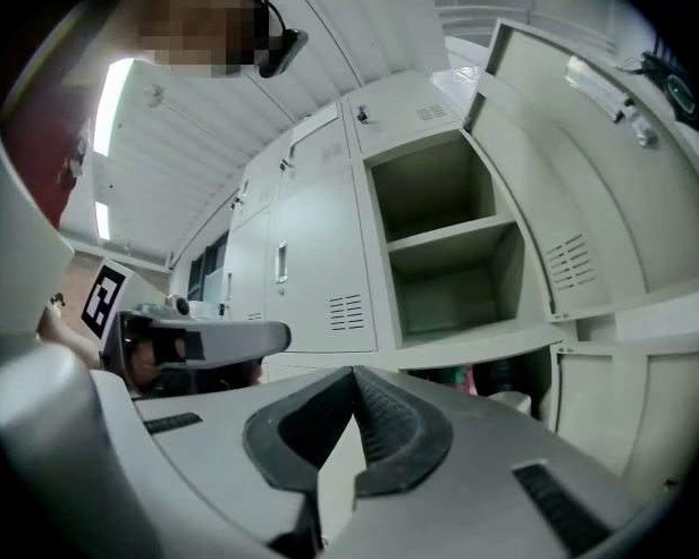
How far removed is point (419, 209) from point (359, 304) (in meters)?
0.50

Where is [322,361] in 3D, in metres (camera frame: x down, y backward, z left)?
(0.158, -0.311, 0.052)

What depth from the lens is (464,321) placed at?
536 mm

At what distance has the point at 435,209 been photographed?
0.60 m

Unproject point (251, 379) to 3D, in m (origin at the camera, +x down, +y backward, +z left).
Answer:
(0.091, -0.131, 0.090)

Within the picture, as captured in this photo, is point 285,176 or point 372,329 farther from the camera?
point 285,176

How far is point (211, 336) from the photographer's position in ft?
0.31

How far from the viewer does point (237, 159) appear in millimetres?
1636

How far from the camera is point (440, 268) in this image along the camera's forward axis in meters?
0.52

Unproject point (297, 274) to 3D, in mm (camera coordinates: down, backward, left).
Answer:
(-11, -385, 119)

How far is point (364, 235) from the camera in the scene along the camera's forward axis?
324mm

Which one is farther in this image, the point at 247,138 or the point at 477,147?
the point at 247,138

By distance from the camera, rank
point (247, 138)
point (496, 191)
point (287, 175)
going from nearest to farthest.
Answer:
1. point (496, 191)
2. point (287, 175)
3. point (247, 138)

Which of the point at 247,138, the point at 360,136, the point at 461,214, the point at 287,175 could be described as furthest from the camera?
the point at 247,138

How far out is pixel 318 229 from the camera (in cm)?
38.4

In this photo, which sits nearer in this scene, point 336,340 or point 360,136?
point 336,340

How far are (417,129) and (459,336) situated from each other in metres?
0.48

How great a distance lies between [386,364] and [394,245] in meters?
0.23

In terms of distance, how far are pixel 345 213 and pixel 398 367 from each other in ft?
1.03

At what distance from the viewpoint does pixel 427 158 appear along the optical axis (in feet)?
1.19

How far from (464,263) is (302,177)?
0.58 meters

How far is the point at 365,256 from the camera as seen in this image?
1.031 ft

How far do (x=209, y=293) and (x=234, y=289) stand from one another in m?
2.84
